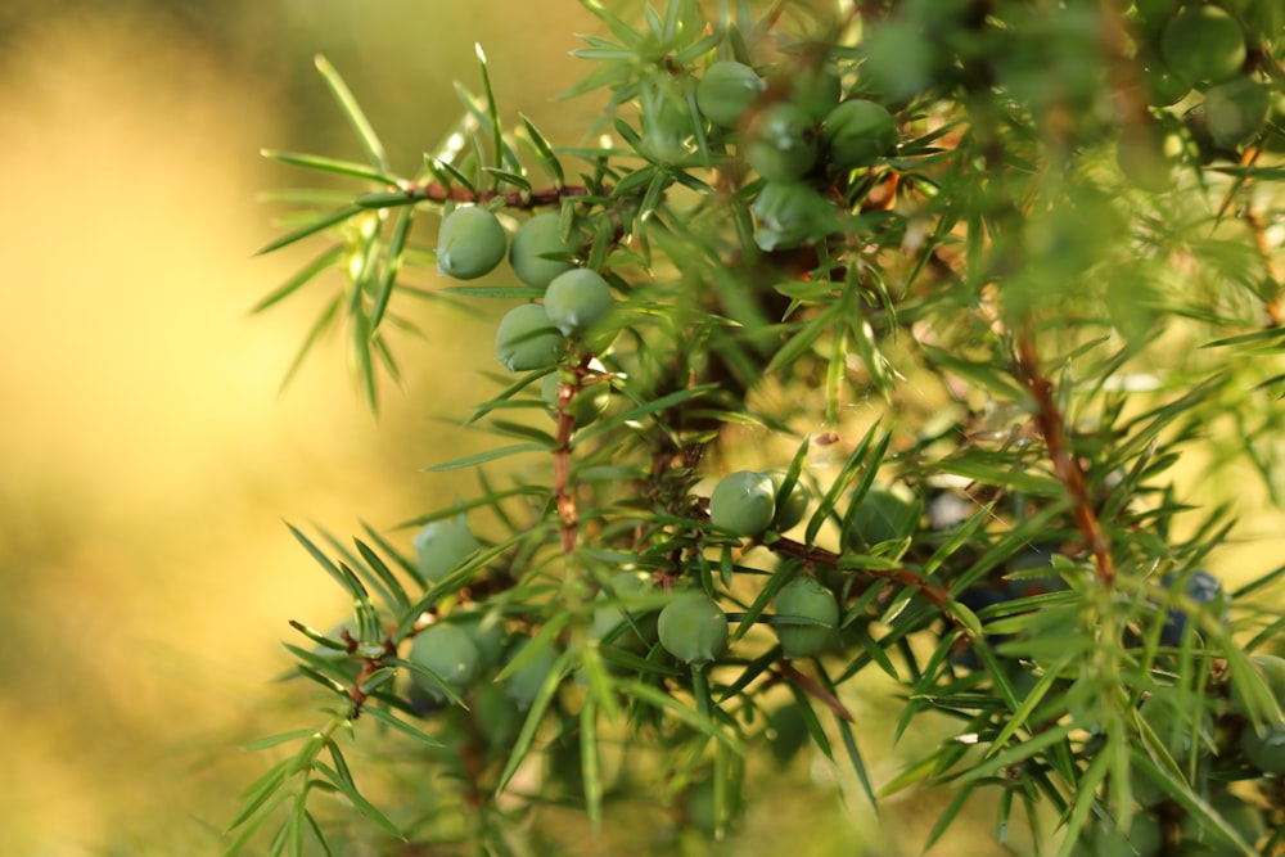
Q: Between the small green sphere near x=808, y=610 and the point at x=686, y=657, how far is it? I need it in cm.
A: 1.2cm.
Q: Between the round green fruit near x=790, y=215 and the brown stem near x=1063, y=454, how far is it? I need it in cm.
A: 3.0cm.
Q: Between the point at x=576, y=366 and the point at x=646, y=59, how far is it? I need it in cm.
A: 2.8cm.
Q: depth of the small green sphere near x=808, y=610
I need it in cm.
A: 13.9cm.
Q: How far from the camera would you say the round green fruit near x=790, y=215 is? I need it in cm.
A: 13.0cm.
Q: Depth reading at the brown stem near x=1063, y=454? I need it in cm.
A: 12.2cm.
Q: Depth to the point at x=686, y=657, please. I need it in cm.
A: 13.6cm.
